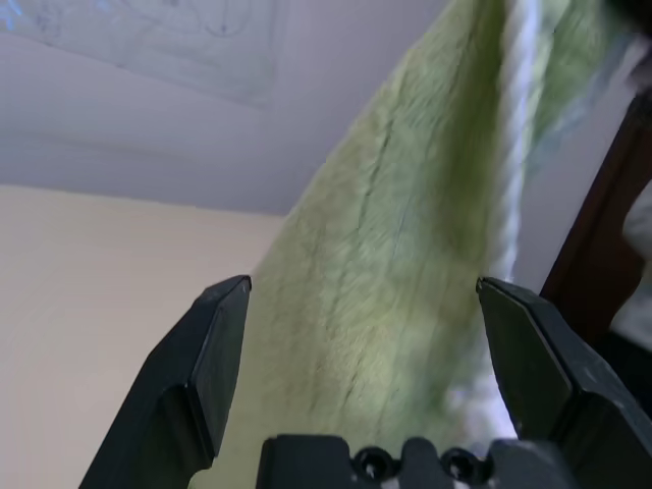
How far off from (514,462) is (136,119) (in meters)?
1.406

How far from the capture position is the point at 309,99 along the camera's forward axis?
149.4cm

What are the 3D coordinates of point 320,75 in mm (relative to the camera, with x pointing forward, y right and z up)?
(1479, -21, 634)

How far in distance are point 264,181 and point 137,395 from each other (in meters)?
1.504

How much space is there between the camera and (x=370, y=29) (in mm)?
1503

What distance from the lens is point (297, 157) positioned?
1.563 m

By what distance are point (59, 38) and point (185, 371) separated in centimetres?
135.5

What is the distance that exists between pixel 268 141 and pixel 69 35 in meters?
0.654

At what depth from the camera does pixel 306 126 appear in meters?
1.528

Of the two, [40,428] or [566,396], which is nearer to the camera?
[566,396]

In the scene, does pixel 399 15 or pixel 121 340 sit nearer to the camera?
pixel 121 340

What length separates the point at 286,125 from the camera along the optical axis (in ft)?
4.892

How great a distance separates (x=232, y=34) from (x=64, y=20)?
460 millimetres

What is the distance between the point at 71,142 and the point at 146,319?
959 mm

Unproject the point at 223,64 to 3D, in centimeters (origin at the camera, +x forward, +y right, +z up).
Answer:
(130.3, -33.4, 59.6)

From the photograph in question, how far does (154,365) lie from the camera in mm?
79

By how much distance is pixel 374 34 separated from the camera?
1.519 m

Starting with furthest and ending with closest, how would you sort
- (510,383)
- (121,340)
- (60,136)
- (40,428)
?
1. (60,136)
2. (121,340)
3. (40,428)
4. (510,383)

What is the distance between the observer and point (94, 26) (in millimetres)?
1105

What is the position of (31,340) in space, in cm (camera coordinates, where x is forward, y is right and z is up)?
(39.9, -29.5, -9.3)

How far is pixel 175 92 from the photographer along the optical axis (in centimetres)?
126.7

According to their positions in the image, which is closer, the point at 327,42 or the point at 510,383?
the point at 510,383

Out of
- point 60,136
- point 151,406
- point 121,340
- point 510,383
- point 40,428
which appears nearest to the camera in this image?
point 151,406
